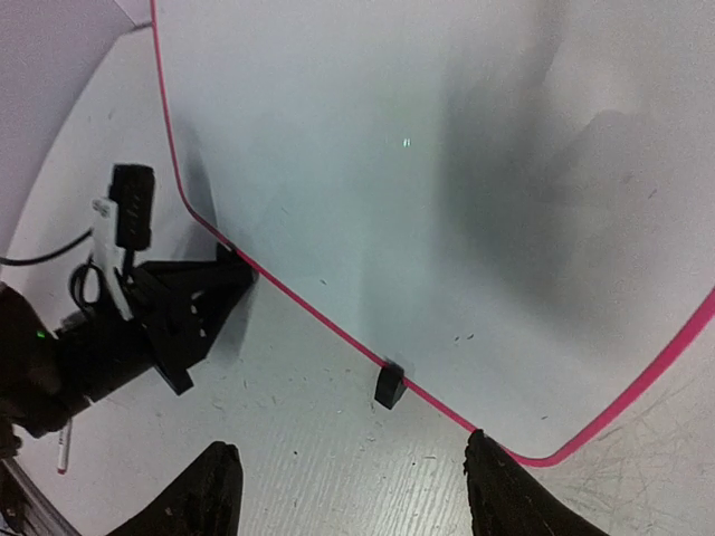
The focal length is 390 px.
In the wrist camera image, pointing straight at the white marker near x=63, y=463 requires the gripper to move down.
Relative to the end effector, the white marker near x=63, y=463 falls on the left.
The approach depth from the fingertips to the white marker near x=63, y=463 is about 12.4 cm.
